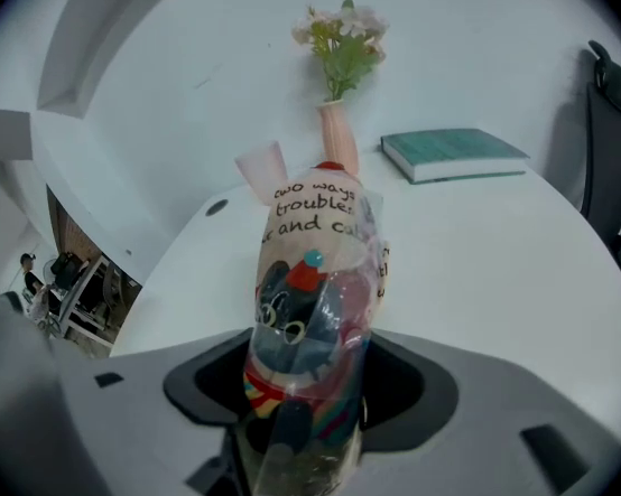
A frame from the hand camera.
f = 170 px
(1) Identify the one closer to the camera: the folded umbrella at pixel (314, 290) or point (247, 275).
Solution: The folded umbrella at pixel (314, 290).
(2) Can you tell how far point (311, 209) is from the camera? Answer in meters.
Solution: 0.095 m.
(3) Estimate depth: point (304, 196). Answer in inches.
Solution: 3.9 in.
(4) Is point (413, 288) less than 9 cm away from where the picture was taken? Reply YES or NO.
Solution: NO.
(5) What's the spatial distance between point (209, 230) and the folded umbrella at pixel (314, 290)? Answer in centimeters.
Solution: 33.4 cm.
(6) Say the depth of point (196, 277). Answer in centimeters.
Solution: 23.4 cm.
